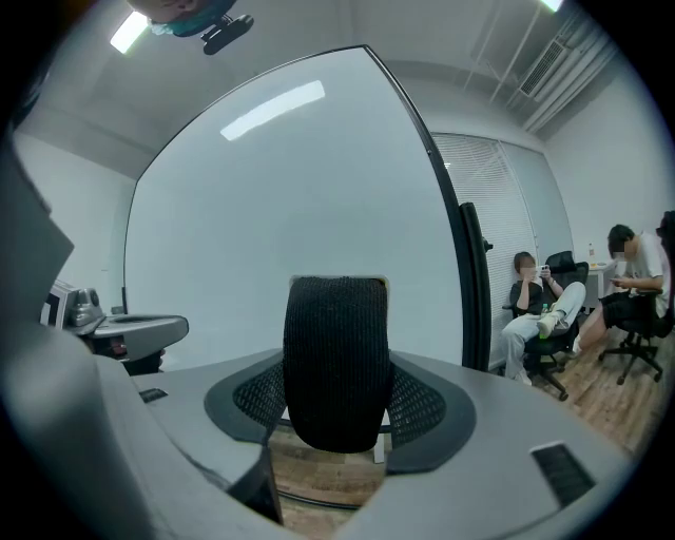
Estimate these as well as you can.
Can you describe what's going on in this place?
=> This is a wide fisheye view of an office-like room with a large blank white panel in a dark frame and grey equipment in the foreground. On the right, two people sit on black office chairs, each holding what looks like a phone. The floor looks like wood and the walls are pale.
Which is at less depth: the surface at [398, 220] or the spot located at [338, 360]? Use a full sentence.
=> Of the surface at [398, 220] and the spot located at [338, 360], nearest the camera position is the spot located at [338, 360].
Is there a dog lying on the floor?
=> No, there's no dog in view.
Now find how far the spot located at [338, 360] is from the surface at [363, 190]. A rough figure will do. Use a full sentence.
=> From the surface at [363, 190] to the spot located at [338, 360] it is 20 centimeters.
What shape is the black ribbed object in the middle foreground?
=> It is roughly rectangular with rounded corners.
